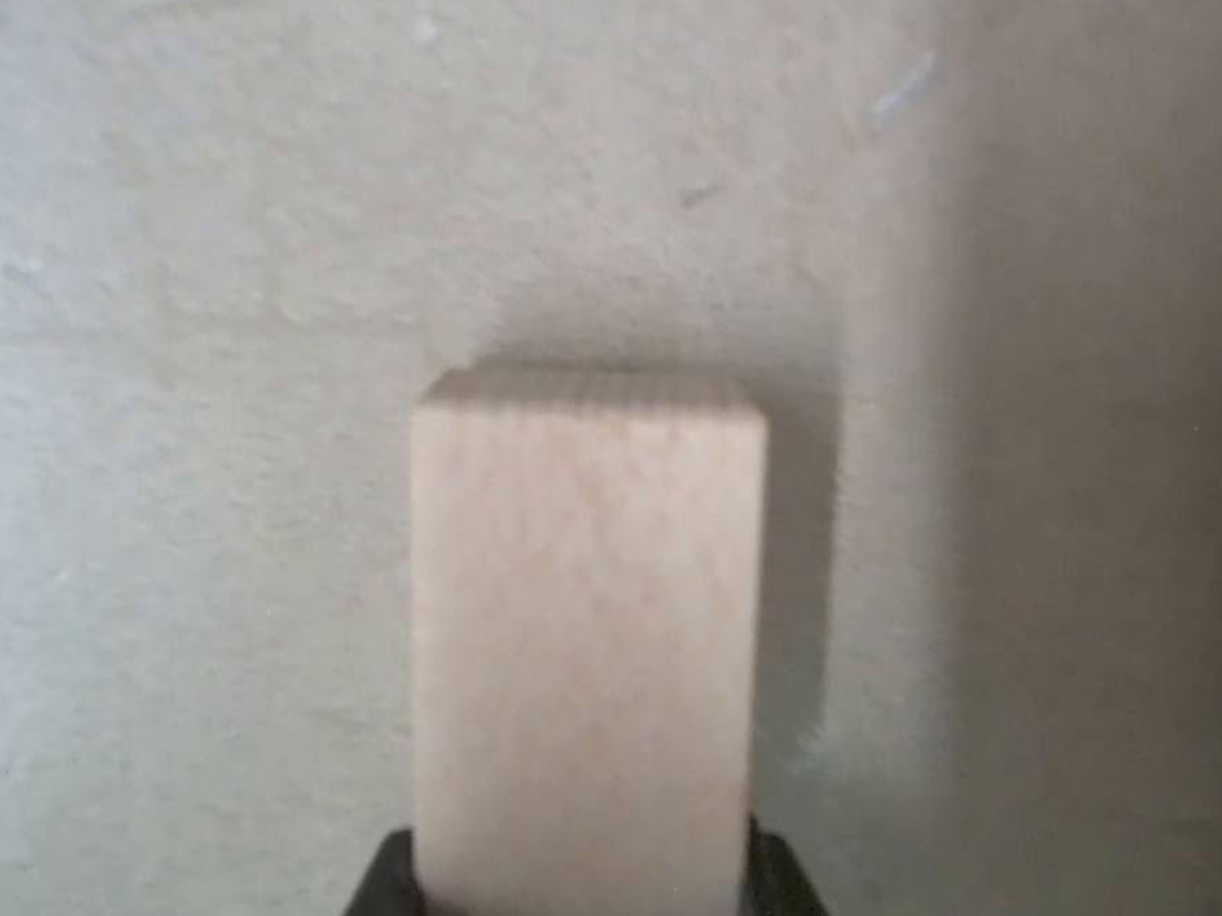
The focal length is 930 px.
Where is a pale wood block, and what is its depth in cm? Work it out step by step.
Location: (628, 667)
Edge pixels: (415, 788), (746, 788)
Span in pixels = 746 - 415 = 331 px
True span ≈ 2.9 cm
Depth = focal length · true span / span in pixels = 930 · 2.9 / 331 = 8.1 cm
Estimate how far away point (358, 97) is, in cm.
8.9
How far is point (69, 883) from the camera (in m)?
0.096
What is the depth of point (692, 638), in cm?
7.9
